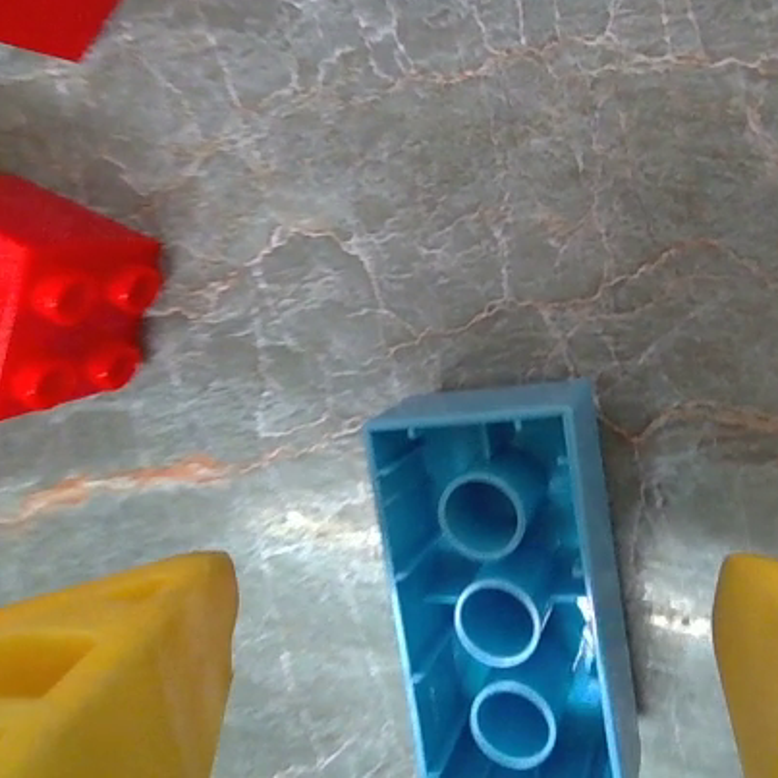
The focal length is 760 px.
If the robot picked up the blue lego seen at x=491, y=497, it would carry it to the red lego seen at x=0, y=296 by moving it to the left in the frame.
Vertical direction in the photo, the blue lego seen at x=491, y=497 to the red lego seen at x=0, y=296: up.
